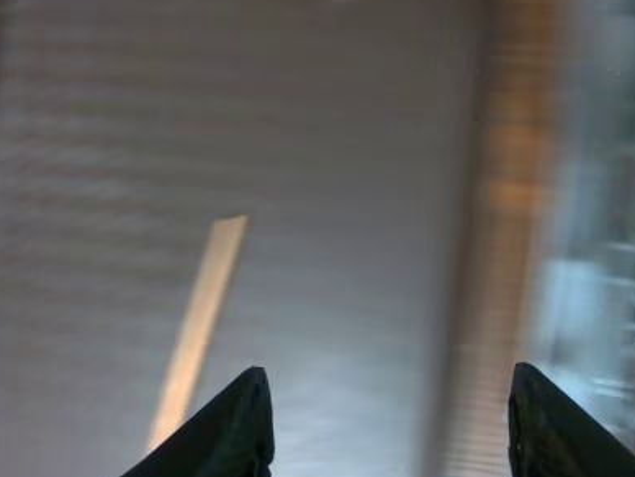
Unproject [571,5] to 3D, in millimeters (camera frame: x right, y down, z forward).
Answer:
(127, -116, 246)

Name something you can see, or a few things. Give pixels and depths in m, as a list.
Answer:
- chopstick (197, 328): 0.296 m

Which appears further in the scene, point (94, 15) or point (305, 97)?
point (94, 15)

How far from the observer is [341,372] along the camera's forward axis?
0.276 m

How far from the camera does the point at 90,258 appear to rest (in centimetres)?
31.3

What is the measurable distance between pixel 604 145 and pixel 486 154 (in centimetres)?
5.6

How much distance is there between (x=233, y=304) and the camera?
0.291 meters

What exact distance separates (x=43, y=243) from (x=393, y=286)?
20.1cm

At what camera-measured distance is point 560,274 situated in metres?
0.247

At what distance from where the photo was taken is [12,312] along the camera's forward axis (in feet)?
1.068

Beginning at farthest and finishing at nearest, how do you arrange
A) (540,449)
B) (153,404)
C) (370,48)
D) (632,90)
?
1. (153,404)
2. (370,48)
3. (632,90)
4. (540,449)

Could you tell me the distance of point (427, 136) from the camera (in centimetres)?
26.4

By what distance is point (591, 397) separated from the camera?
235 mm

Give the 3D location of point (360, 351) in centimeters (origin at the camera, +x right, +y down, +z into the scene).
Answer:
(2.3, 5.8, 27.4)

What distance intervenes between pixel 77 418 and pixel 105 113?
0.559ft

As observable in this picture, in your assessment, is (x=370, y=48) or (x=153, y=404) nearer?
(x=370, y=48)

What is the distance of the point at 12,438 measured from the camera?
0.326m

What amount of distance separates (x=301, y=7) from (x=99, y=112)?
12.9 cm
